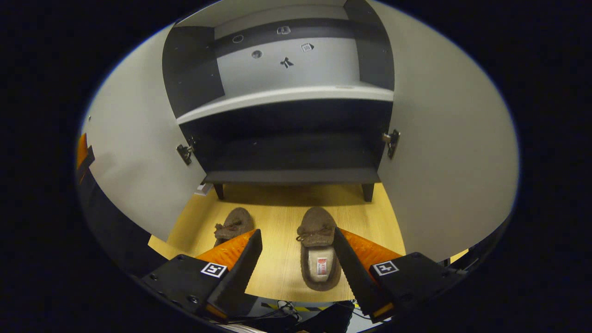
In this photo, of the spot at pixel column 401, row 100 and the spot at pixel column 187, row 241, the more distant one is the spot at pixel column 187, row 241.
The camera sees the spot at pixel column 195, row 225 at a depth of 14 inches.
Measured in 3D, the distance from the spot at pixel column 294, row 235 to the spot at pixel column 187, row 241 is 13 inches.
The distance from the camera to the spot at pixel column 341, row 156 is 15 inches.
